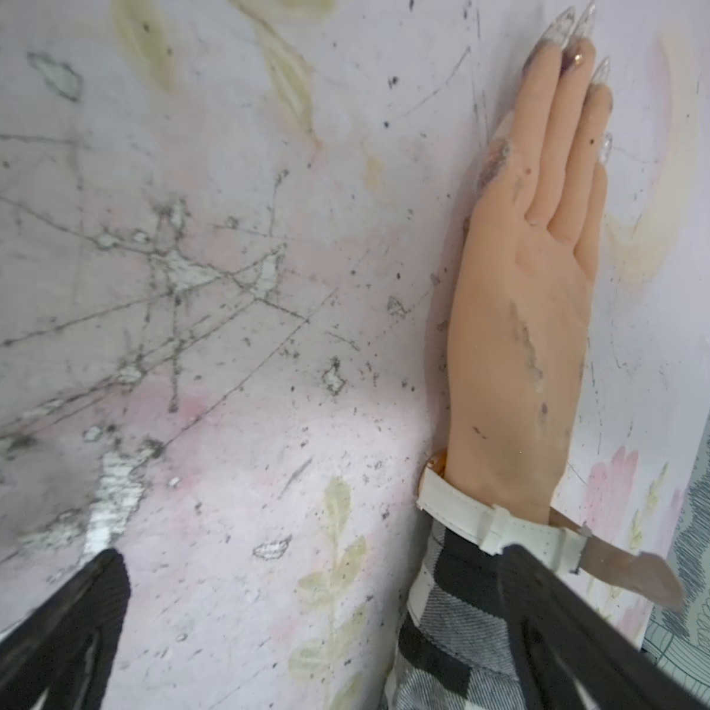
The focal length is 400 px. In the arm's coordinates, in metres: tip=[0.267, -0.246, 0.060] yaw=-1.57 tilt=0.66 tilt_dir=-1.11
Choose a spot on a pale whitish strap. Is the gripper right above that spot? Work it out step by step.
Pale whitish strap: pixel (480, 523)
Going straight down, the gripper lands at: (234, 486)
Offset right in the image ≈ 0.083 m
Offset up in the image ≈ -0.023 m
Image right, in the arm's axes = (cos(yaw), sin(yaw)) = (cos(-1.57), sin(-1.57)) = (0.001, -1.000)
Image up, in the arm's axes = (-sin(yaw), cos(yaw)) = (1.000, 0.001)
Move = offset right × image right + offset up × image up = 0.083 × (0.001, -1.000) + (-0.023) × (1.000, 0.001) = (-0.023, -0.083) m
New position = tip + move = (0.267, -0.246) + (-0.023, -0.083) = (0.244, -0.329) m
Length of the move = √((-0.023)² + (-0.083)²) = 0.086 m
Lined up (within 0.02 m)? 0.086 ≥ 0.02, so no
